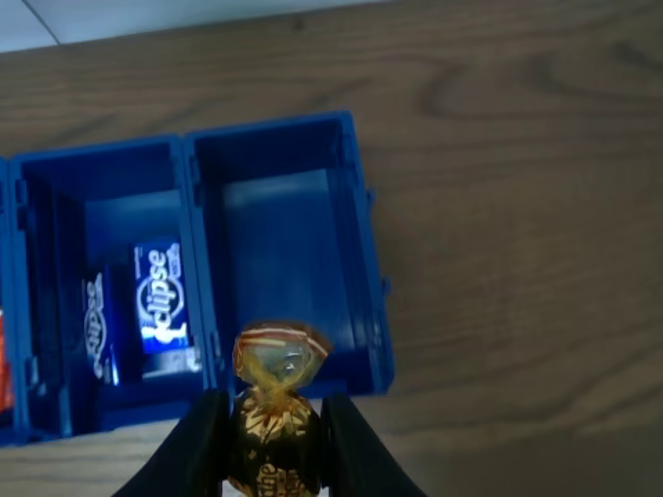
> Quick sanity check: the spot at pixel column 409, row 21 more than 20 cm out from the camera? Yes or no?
Yes.
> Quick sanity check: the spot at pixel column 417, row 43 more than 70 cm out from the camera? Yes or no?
No.
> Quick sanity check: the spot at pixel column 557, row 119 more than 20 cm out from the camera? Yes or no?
Yes.
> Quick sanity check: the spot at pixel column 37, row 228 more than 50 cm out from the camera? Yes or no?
No.
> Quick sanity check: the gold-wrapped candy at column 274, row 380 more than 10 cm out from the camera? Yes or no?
No.
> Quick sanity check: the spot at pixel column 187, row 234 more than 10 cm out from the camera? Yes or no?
Yes.
